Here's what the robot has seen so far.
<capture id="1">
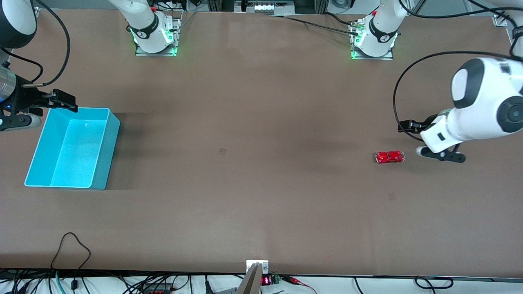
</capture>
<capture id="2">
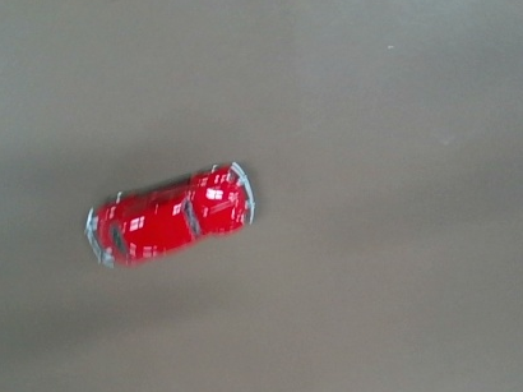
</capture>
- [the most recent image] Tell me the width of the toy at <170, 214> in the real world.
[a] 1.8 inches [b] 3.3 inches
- a
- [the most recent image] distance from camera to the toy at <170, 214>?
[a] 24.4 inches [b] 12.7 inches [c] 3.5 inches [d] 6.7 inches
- b
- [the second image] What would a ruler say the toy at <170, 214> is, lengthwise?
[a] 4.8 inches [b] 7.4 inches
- a
